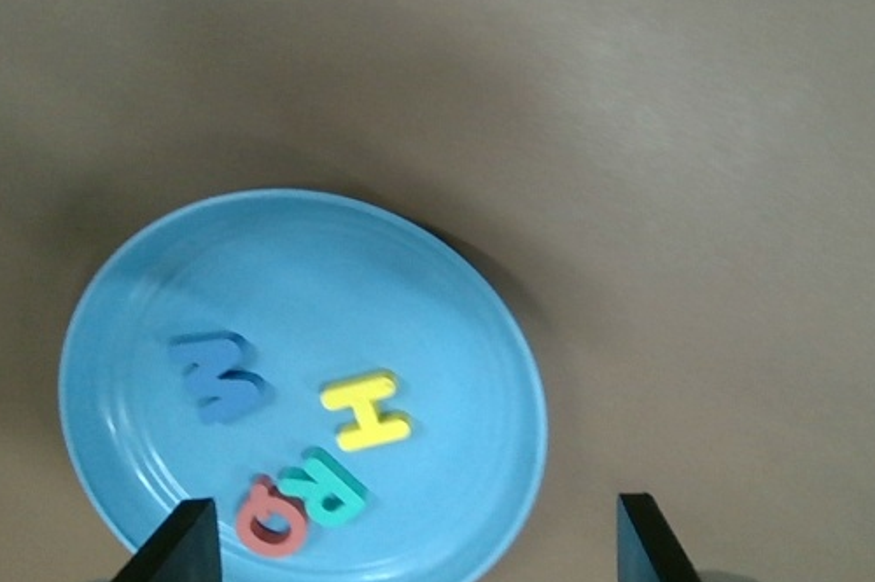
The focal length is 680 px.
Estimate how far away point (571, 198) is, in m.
0.265
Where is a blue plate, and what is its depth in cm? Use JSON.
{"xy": [272, 297], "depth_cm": 27.7}
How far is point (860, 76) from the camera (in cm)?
24.8
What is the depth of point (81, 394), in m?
0.274
